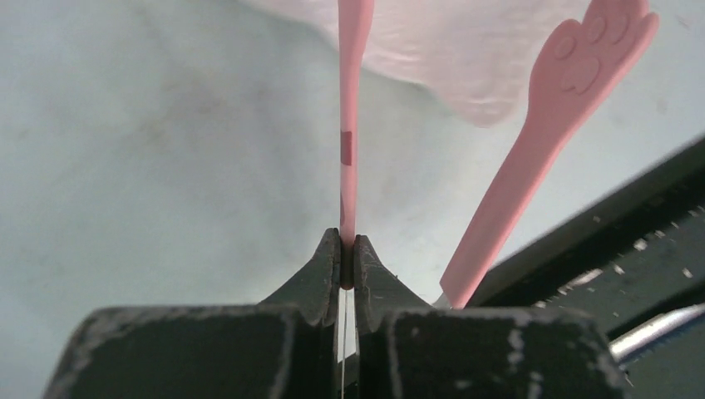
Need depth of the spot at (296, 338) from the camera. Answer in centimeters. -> 3.8 cm
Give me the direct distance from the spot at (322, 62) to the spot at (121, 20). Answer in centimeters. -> 9.9 cm
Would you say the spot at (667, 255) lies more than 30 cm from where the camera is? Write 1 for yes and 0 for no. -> 0
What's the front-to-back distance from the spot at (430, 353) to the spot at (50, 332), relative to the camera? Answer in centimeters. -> 17.7 cm
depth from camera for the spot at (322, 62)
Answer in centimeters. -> 17.6 cm
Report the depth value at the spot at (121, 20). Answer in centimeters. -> 17.1 cm
